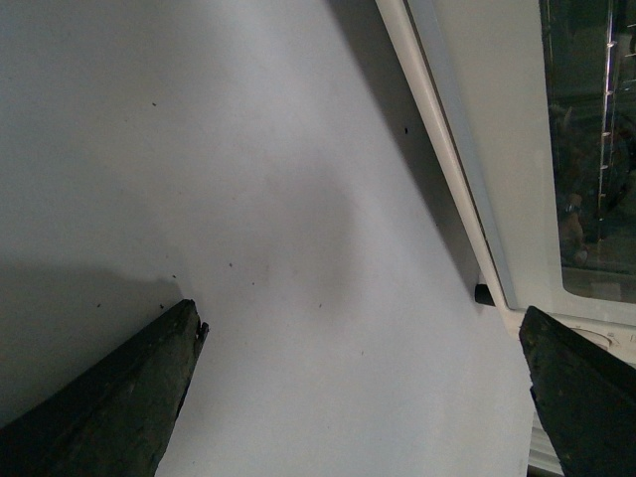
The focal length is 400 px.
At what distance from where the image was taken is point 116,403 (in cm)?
6.7

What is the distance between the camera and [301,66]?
134 millimetres

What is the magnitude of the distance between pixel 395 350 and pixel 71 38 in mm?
187

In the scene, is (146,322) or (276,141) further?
(276,141)

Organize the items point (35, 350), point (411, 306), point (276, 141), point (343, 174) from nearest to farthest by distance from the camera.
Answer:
1. point (35, 350)
2. point (276, 141)
3. point (343, 174)
4. point (411, 306)

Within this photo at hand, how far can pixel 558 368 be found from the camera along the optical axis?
0.276ft

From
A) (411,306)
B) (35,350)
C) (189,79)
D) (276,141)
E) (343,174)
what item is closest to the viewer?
(35,350)

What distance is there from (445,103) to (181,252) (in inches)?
4.60

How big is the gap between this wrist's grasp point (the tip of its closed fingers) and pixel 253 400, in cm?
4.7

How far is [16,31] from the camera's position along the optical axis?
6.9 cm

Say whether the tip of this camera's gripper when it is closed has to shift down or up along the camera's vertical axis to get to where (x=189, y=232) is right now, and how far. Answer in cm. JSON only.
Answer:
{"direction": "up", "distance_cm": 2.2}

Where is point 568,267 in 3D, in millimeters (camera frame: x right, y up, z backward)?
(141, -13, -221)

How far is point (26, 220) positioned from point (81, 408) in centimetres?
3.6

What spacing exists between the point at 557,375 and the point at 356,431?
115mm

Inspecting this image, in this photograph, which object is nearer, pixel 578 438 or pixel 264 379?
pixel 578 438

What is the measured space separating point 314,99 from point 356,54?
0.040 m

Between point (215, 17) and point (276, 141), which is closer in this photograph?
point (215, 17)

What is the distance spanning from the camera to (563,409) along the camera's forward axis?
0.273 ft

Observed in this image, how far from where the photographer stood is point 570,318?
0.852 feet

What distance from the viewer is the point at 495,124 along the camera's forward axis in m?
0.156

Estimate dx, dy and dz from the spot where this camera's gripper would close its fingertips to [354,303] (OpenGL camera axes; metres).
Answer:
(0.005, -0.007, -0.069)

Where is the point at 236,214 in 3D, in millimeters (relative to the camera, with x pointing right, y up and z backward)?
(-23, 9, -112)

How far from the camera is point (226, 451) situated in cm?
11.3

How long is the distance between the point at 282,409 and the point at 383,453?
9.8 cm

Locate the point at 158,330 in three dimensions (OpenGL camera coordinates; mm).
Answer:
(-33, -18, -82)

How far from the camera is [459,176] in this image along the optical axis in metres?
0.183

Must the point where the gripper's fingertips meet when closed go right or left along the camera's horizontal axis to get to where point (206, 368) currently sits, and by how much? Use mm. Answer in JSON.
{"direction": "left", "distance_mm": 40}
